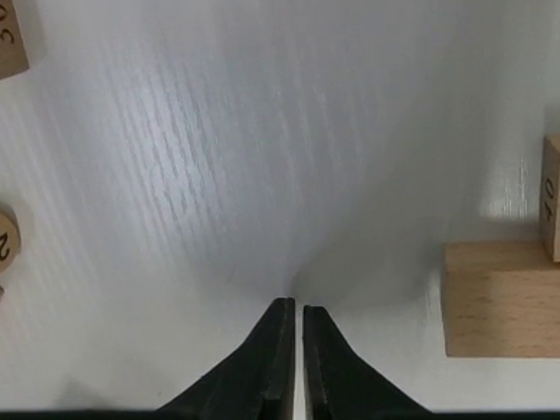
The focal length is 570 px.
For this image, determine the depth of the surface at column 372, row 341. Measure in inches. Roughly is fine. Approximately 6 inches
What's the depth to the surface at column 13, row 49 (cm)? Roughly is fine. Approximately 14 centimeters
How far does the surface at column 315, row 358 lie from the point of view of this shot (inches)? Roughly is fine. Approximately 4 inches
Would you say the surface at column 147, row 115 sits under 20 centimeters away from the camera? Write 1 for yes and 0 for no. 1
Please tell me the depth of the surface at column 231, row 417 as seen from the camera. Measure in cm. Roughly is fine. Approximately 8 centimeters
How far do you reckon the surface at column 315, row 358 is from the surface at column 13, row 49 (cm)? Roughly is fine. Approximately 10 centimeters
